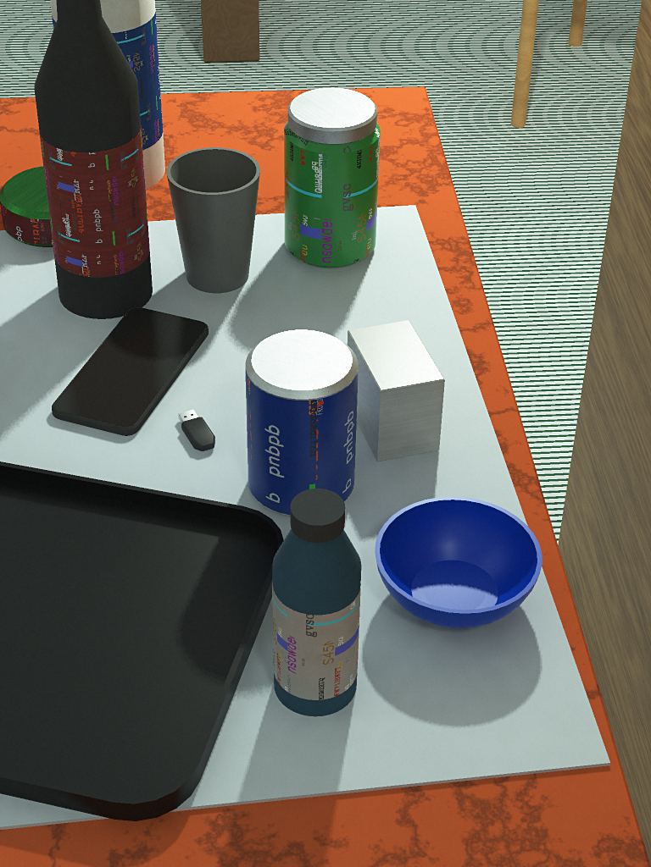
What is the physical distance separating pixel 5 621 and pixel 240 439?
23.1 cm

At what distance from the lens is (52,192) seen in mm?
1157

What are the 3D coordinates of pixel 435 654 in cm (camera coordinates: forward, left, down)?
(94.6, -6.8, 13.8)

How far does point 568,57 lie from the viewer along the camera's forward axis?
309.9 centimetres

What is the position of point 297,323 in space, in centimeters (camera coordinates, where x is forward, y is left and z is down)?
(121.4, 2.2, -8.7)

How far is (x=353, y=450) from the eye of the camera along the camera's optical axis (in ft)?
3.38

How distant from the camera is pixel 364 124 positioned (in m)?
1.20

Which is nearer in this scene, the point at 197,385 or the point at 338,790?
the point at 338,790

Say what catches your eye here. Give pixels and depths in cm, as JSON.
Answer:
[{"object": "box", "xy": [397, 391], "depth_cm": 104.8}, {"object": "cup", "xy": [214, 215], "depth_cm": 118.8}]

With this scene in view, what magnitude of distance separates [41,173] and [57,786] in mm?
642

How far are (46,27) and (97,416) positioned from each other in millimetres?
2269

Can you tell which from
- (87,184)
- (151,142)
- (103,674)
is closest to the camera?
(103,674)

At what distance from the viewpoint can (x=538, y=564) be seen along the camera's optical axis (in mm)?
954

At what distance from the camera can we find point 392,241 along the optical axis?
4.295ft

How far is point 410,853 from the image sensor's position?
0.84m

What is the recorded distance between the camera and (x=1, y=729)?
0.89 metres

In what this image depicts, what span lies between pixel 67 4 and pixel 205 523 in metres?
0.38
